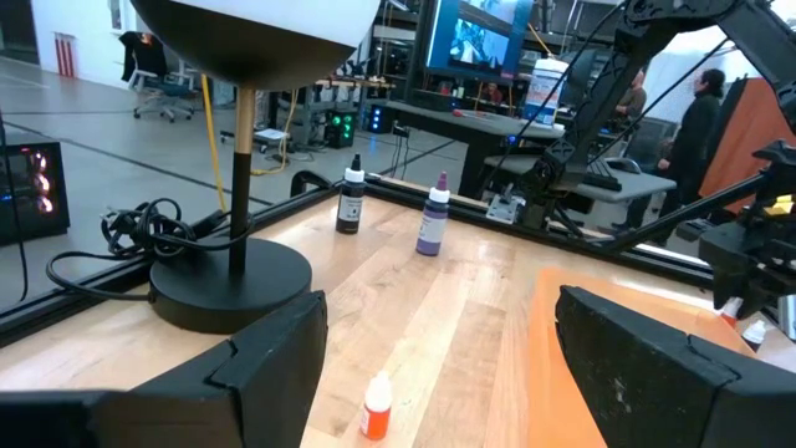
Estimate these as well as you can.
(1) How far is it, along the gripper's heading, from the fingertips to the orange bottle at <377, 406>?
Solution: 11.9 cm
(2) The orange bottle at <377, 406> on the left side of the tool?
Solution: yes
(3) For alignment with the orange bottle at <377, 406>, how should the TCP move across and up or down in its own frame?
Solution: 2.7 cm left, 15.2 cm down
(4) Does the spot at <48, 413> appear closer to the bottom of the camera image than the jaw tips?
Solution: yes
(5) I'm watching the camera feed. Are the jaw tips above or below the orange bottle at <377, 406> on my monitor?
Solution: above
